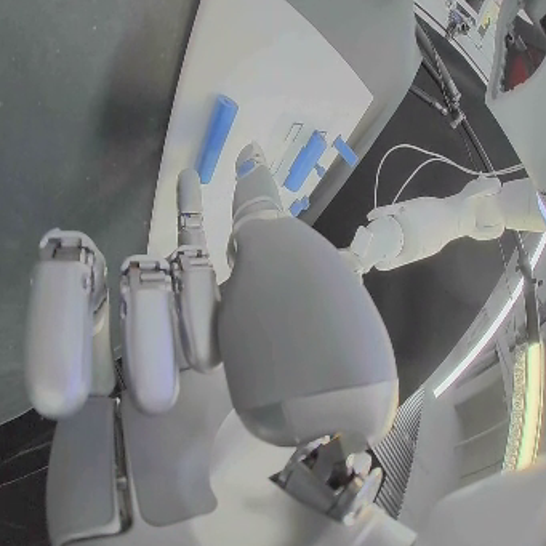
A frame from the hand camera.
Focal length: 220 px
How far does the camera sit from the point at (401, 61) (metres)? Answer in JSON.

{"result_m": 0.320}

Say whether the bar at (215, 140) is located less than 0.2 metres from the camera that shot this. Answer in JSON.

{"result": true}

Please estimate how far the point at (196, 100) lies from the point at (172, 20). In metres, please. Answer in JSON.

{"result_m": 0.041}

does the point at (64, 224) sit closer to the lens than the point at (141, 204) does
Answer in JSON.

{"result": true}

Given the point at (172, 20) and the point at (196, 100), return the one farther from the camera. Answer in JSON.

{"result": "point at (196, 100)"}

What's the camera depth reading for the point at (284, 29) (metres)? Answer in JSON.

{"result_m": 0.103}

